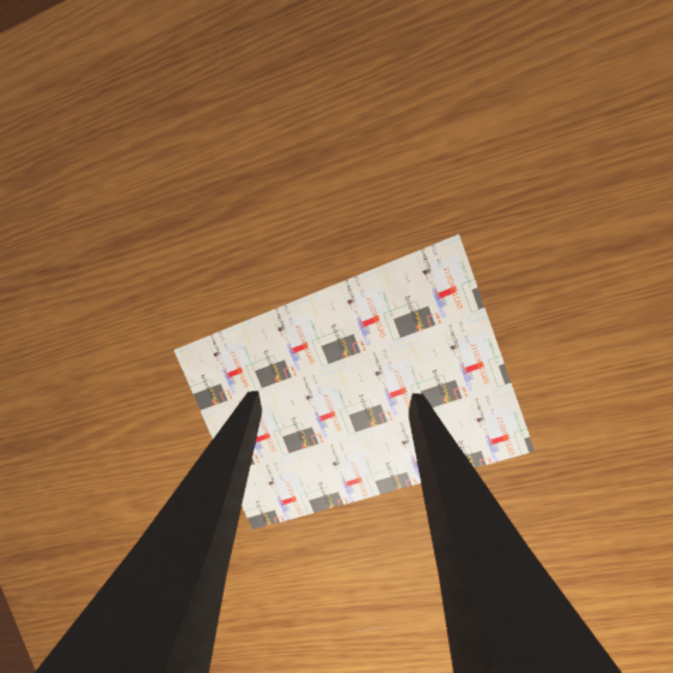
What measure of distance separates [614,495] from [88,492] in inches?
21.47

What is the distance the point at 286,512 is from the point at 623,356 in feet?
1.15

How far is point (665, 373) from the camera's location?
275mm

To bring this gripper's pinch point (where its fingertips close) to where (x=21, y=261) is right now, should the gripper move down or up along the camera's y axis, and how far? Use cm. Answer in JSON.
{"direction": "up", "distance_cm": 10.1}

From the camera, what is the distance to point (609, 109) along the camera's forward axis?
10.02 inches

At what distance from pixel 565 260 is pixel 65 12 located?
505 mm

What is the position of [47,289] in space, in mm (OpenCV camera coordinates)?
(-306, -50, 342)

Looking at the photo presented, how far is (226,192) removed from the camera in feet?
0.99

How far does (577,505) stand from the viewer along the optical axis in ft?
0.98

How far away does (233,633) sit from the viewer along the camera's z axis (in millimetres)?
371

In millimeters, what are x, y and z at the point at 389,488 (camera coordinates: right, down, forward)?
(53, 152, 322)

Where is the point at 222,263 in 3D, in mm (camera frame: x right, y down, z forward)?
(-110, -71, 313)

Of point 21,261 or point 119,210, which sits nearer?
point 119,210

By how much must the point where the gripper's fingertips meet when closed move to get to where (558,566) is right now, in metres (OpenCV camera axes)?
(0.214, 0.199, 0.201)

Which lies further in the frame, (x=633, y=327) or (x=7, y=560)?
(x=7, y=560)

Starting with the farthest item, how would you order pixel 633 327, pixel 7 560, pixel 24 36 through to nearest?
pixel 7 560
pixel 24 36
pixel 633 327

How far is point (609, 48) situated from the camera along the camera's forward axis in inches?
9.81

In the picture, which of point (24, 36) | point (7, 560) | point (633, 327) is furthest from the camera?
point (7, 560)

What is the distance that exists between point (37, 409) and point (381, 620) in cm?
44.4

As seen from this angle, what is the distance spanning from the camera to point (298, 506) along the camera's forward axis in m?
0.34

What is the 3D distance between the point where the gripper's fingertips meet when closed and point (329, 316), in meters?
0.20

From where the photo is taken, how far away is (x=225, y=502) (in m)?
0.07

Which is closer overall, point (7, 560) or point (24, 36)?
point (24, 36)

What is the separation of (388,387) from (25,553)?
1.608 ft

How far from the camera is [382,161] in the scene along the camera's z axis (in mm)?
282

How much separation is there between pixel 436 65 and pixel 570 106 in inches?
4.39

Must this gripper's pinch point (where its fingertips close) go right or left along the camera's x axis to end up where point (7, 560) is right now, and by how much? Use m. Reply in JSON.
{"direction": "left", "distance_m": 0.408}
